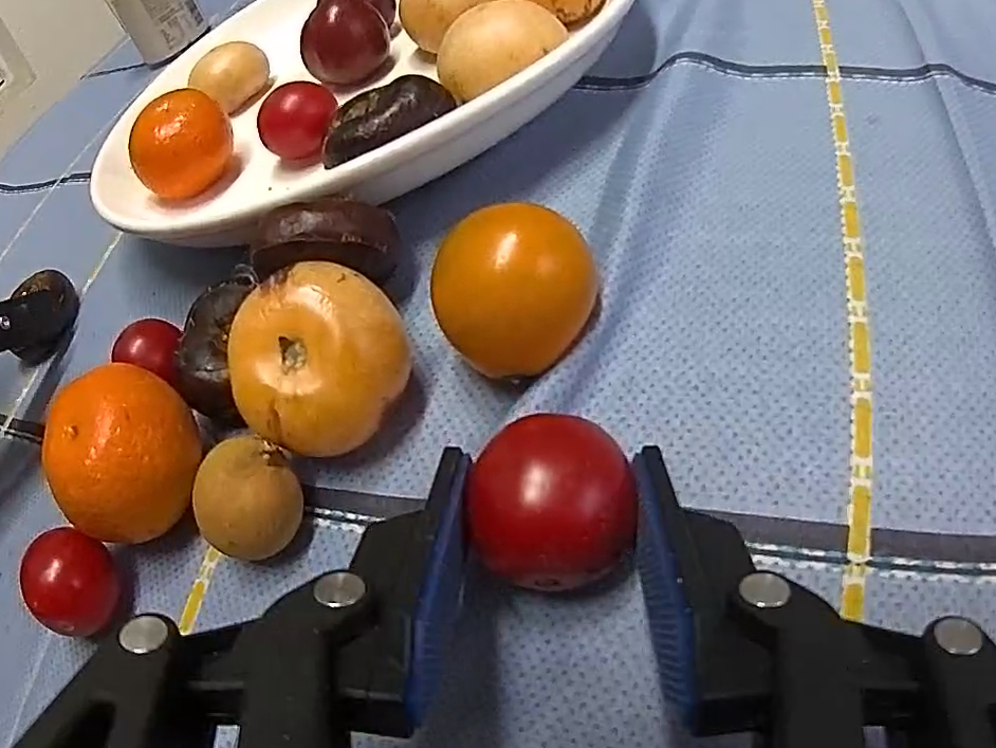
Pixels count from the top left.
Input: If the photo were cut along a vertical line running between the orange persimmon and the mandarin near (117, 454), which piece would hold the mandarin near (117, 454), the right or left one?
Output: left
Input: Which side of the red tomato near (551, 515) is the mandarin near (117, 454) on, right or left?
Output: left
